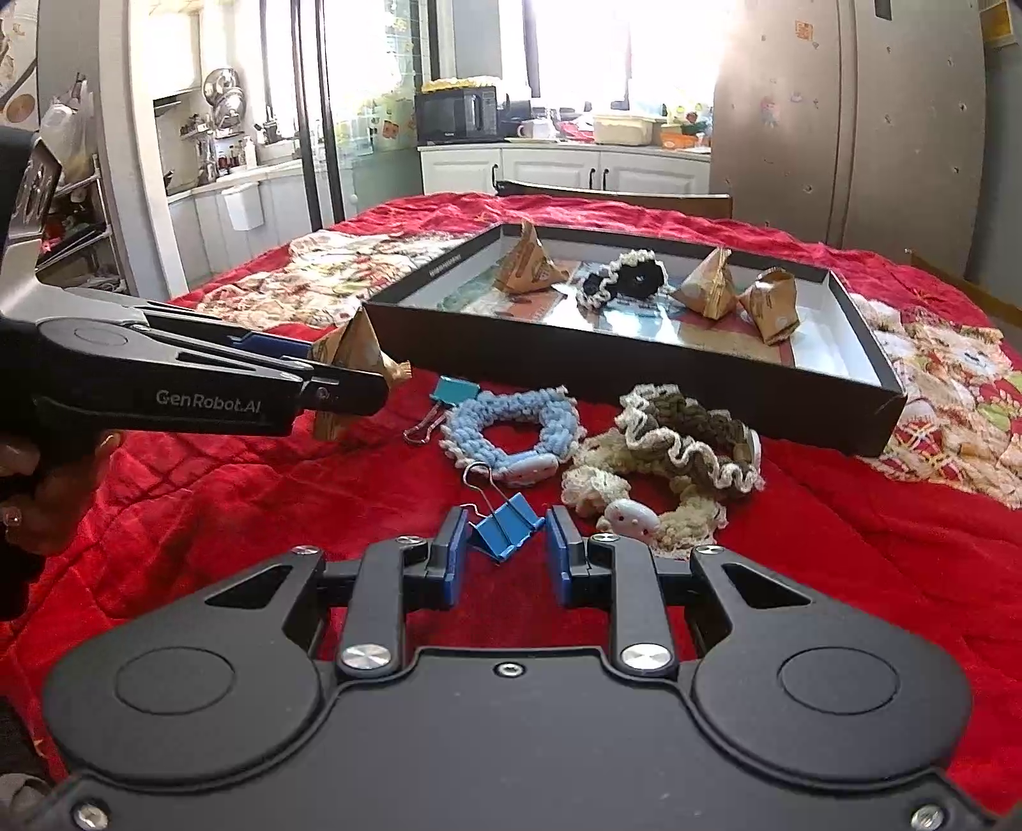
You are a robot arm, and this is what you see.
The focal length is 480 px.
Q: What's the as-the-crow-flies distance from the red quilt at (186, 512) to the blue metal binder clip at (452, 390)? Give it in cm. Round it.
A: 15
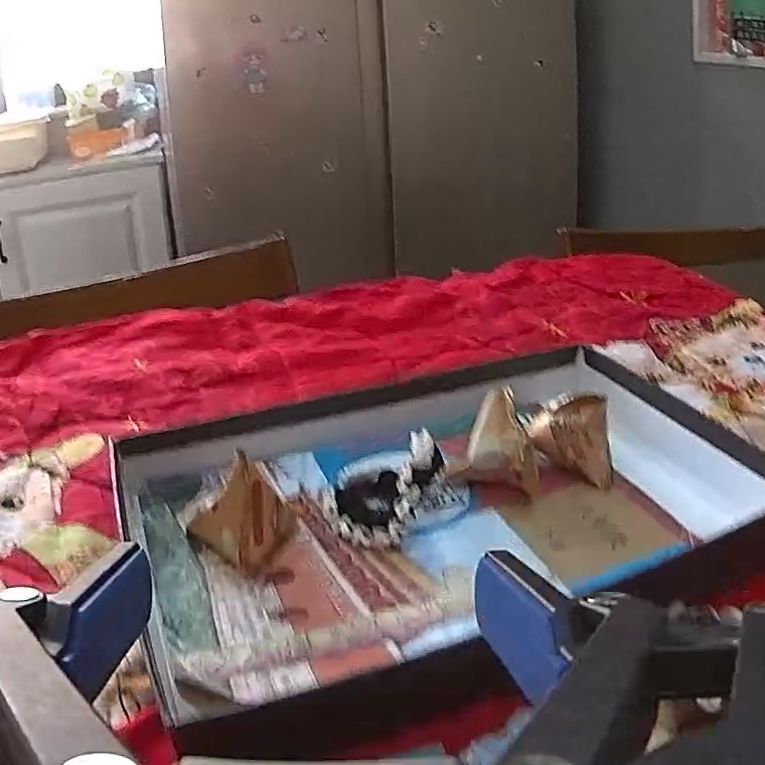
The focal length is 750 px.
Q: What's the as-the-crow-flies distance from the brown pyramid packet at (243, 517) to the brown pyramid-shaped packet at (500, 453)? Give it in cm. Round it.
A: 14
